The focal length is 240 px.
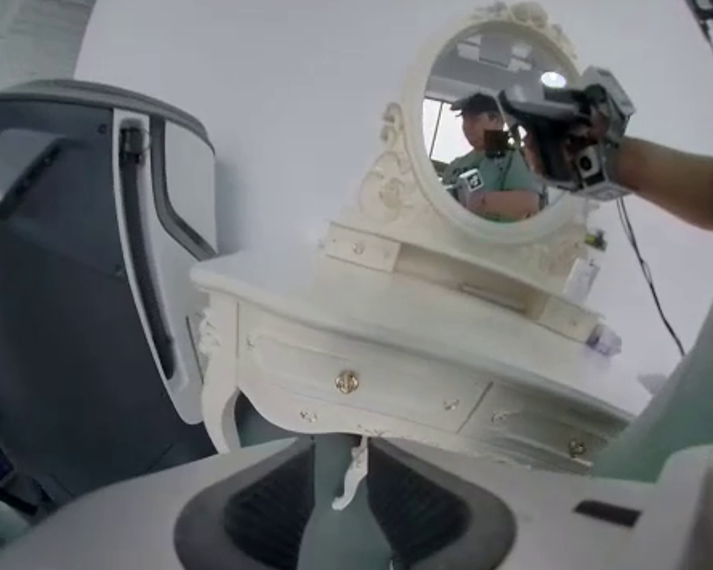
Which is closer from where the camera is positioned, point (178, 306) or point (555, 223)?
point (178, 306)

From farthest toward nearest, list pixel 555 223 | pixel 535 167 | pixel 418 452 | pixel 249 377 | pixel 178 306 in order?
pixel 555 223, pixel 178 306, pixel 249 377, pixel 535 167, pixel 418 452

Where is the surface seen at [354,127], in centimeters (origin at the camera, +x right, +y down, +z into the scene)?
(0.1, -43.2, 61.5)

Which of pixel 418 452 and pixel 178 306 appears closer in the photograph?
pixel 418 452

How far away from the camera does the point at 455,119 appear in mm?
583

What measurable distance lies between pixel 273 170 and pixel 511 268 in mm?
744

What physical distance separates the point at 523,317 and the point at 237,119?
1.026 meters

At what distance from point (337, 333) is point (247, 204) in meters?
0.644

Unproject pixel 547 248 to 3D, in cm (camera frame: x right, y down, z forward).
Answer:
(52.4, -11.3, 58.4)

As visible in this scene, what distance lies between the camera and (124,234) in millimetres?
317

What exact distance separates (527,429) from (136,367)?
737 millimetres

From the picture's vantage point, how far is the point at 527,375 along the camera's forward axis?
29.2 cm

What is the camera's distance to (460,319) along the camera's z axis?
42.2 cm

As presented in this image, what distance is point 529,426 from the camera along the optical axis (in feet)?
1.007

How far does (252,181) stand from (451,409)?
2.658ft

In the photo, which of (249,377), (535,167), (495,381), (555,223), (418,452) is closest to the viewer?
(418,452)

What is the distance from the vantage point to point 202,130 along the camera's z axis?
1.570 ft

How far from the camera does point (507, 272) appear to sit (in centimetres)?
53.1

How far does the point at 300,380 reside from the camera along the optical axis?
1.195 ft

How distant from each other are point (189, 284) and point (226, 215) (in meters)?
0.362

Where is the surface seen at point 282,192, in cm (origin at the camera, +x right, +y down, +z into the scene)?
(-22.1, -28.7, 71.0)

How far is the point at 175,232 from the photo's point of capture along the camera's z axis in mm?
438

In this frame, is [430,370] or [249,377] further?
[249,377]
